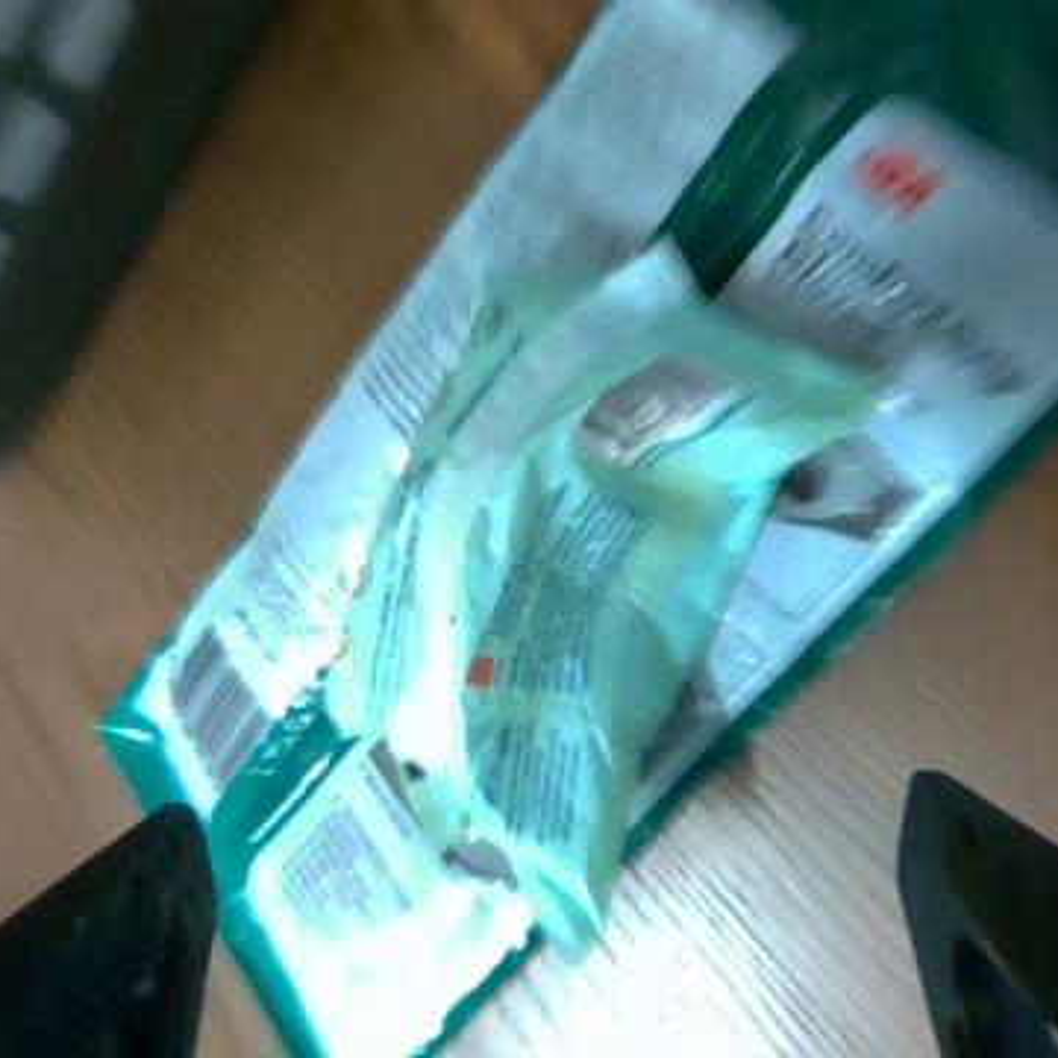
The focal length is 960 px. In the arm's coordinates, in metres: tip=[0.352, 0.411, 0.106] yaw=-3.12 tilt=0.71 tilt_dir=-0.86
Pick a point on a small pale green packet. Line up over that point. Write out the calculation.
Small pale green packet: at (577, 509)
Going straight down, the gripper lands at: (806, 745)
Error right in the picture ≈ -0.027 m
Error up in the picture ≈ 0.046 m
Picture right, in the arm's axes = (cos(yaw), sin(yaw)) = (cos(-3.12), sin(-3.12)) = (-1.000, -0.022)
Picture up, in the arm's axes = (-sin(yaw), cos(yaw)) = (0.022, -1.000)
Move = error right · picture right + error up · picture up = -0.027 · (-1.000, -0.022) + 0.046 · (0.022, -1.000) = (0.028, -0.045) m
New position = tip + move = (0.352, 0.411) + (0.028, -0.045) = (0.380, 0.366) m
Distance to move = √(0.028² + (-0.045)²) = 0.053 m
Lined up before the move (within 0.02 m)? 0.053 ≥ 0.02, so no
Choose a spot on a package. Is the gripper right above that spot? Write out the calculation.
Package: at (962, 180)
Going straight down, the gripper lands at: (806, 745)
Error right in the picture ≈ 0.035 m
Error up in the picture ≈ 0.106 m
Picture right, in the arm's axes = (cos(yaw), sin(yaw)) = (cos(-3.12), sin(-3.12)) = (-1.000, -0.022)
Picture up, in the arm's axes = (-sin(yaw), cos(yaw)) = (0.022, -1.000)
Move = error right · picture right + error up · picture up = 0.035 · (-1.000, -0.022) + 0.106 · (0.022, -1.000) = (-0.033, -0.107) m
New position = tip + move = (0.352, 0.411) + (-0.033, -0.107) = (0.319, 0.304) m
Distance to move = √((-0.033)² + (-0.107)²) = 0.112 m
Lined up (within 0.02 m)? 0.112 ≥ 0.02, so no
